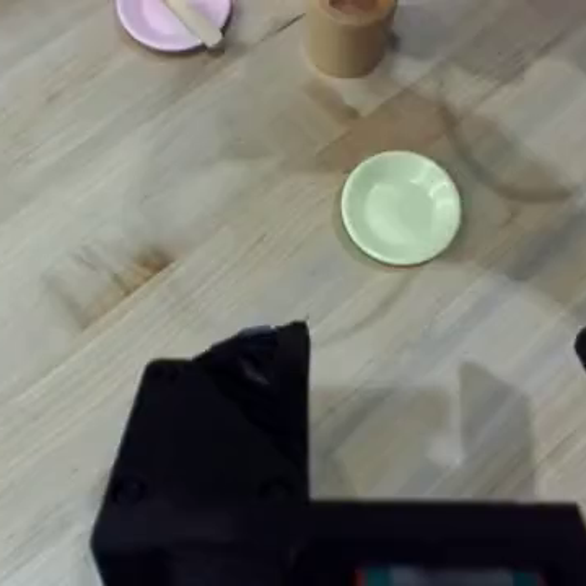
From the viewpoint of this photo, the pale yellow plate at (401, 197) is 15.8 inches away.
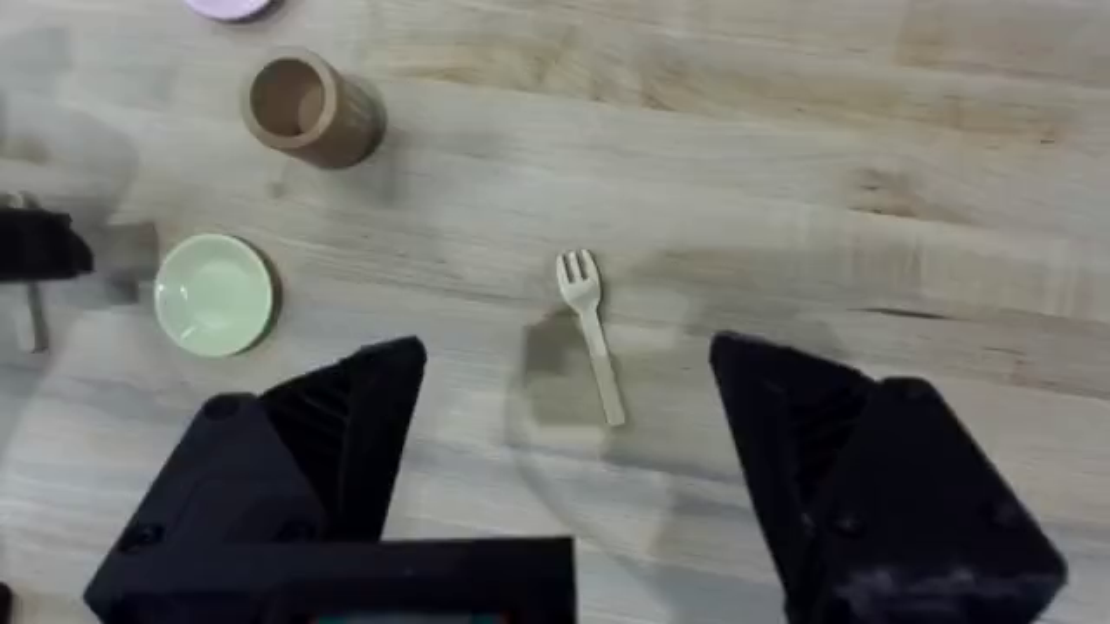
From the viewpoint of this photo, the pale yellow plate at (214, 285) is 16.3 inches away.
